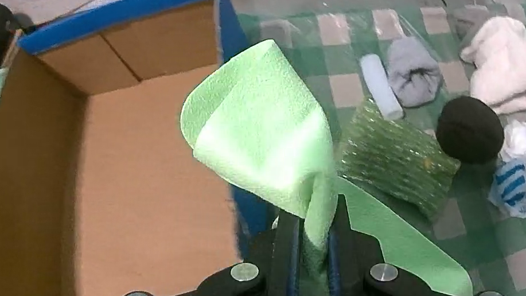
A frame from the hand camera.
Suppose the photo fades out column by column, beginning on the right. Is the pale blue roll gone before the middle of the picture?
yes

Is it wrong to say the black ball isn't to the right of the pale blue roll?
yes

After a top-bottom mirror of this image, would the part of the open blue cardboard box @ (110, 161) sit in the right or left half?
left

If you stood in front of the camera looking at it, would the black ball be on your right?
no

